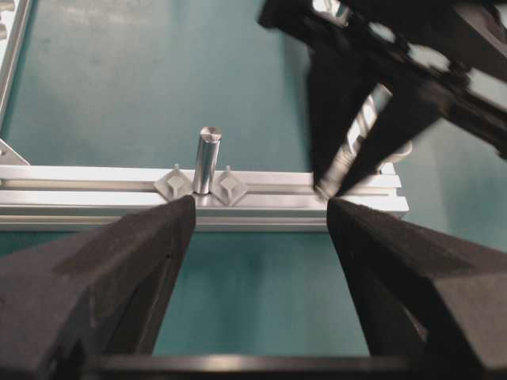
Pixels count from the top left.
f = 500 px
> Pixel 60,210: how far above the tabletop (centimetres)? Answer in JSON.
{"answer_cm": 2.1}
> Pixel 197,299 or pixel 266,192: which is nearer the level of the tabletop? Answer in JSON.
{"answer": "pixel 197,299"}
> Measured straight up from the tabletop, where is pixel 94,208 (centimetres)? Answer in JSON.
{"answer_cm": 2.4}
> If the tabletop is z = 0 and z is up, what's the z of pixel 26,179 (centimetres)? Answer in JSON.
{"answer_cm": 2.7}
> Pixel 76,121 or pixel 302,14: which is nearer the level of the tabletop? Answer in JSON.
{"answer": "pixel 76,121"}
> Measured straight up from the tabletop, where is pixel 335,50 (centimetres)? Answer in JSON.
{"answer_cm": 14.6}
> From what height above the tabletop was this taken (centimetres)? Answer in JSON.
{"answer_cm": 29.2}
